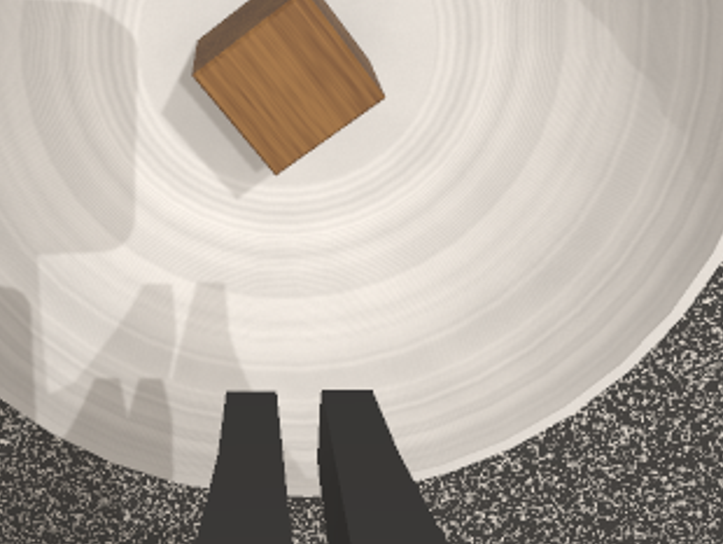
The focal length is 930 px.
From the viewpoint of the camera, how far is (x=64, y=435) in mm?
224

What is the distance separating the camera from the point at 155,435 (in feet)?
0.785

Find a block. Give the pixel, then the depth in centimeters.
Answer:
[285, 71], 21.7 centimeters

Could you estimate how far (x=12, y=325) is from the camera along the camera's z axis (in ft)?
0.745

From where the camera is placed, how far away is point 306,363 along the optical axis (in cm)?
26.5

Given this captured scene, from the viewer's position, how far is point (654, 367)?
319 mm

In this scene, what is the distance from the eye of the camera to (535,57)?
0.248 m

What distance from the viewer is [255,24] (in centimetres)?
21.3
